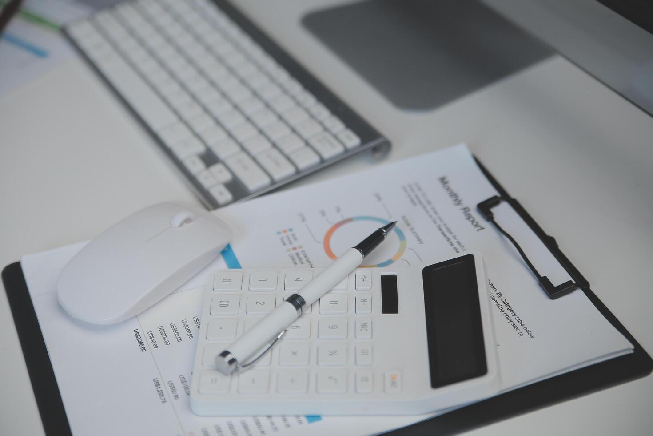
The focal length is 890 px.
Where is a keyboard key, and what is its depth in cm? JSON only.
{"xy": [247, 172], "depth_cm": 55.5}
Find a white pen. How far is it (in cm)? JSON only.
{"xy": [295, 306], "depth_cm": 46.4}
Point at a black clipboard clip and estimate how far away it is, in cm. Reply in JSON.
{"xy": [545, 240], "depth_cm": 51.7}
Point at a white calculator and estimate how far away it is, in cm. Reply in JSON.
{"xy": [352, 344], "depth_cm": 45.8}
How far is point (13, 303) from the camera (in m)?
0.500
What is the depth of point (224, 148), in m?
0.569
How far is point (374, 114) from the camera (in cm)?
62.8
